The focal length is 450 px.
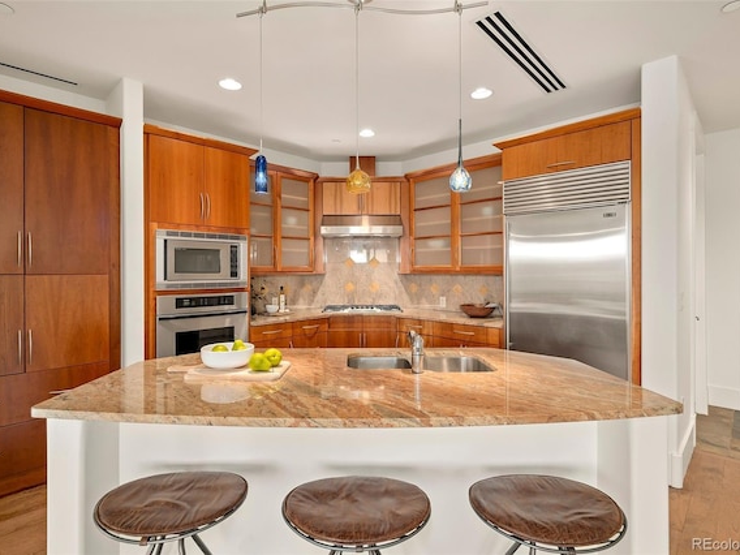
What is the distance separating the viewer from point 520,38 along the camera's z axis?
2456 millimetres

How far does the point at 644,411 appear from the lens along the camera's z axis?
4.50 feet

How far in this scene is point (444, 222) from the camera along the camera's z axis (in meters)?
4.50

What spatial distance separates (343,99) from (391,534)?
291cm

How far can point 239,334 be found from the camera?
3.67 meters

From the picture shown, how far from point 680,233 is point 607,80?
1113mm

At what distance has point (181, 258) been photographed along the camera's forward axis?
3.31 metres

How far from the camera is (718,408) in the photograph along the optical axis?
4.30 meters

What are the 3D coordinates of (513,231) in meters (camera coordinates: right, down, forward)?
(1.14, -0.37, 3.57)

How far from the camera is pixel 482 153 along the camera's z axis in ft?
14.3

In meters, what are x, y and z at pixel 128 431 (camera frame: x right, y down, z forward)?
(-0.91, 0.58, 1.66)

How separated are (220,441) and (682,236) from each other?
287 centimetres

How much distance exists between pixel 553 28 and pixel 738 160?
3.07 m

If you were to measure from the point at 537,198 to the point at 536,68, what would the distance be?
95 cm

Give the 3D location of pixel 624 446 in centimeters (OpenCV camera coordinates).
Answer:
(84, 56, 150)

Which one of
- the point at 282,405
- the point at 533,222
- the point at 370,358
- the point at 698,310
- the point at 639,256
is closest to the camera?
the point at 282,405

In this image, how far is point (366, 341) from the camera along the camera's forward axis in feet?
14.8

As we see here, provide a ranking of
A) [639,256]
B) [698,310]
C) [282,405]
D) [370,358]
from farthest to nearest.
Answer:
[698,310]
[639,256]
[370,358]
[282,405]

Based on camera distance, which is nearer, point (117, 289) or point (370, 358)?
point (370, 358)

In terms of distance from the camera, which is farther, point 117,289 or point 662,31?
point 117,289

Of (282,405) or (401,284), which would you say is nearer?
(282,405)

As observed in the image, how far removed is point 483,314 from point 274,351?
8.64 feet

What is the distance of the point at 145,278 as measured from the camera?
3121 mm
